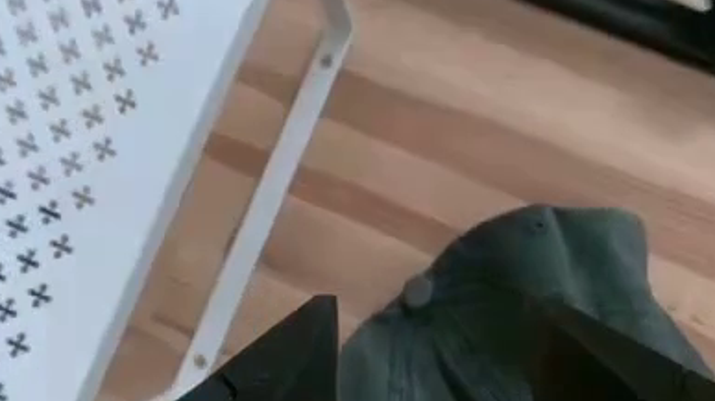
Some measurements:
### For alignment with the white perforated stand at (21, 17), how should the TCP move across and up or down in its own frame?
124 mm to the left, 48 mm up.

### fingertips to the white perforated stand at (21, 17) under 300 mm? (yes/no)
Yes.

